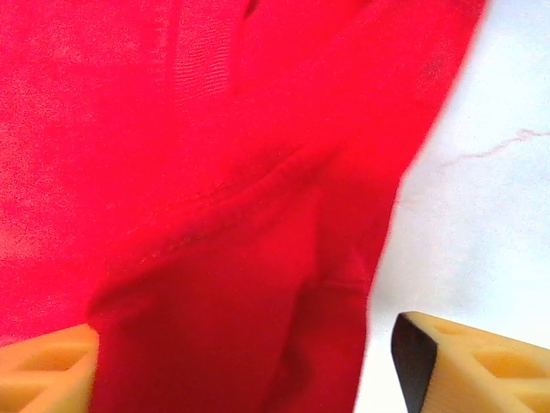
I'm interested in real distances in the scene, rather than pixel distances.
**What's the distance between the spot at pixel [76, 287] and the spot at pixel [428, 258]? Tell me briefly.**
Best guess: 0.119 meters.

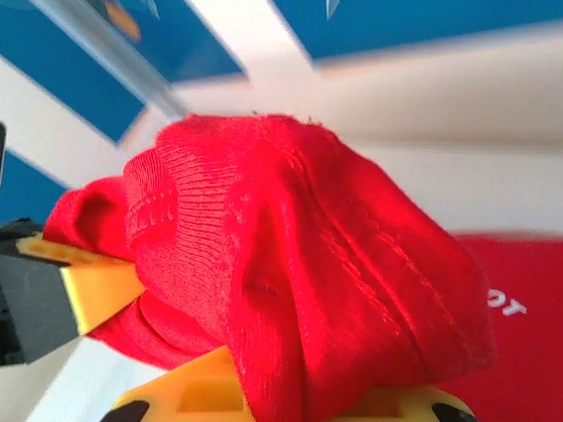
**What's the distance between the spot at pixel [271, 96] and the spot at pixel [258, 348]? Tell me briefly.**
Best guess: 0.532 meters.

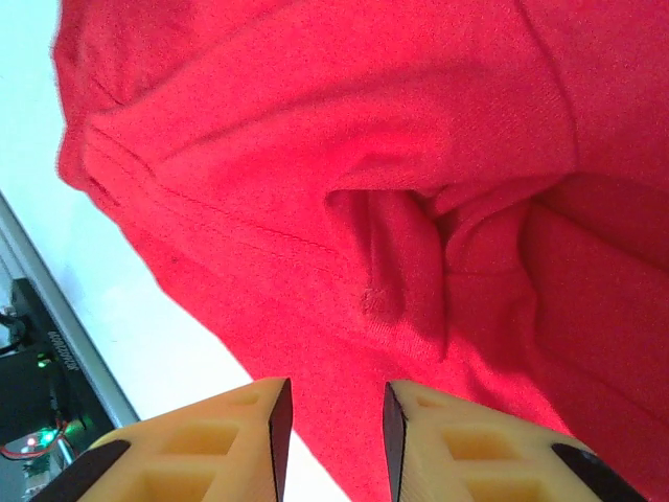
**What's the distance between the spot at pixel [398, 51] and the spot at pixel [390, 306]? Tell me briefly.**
Best guess: 0.062 meters.

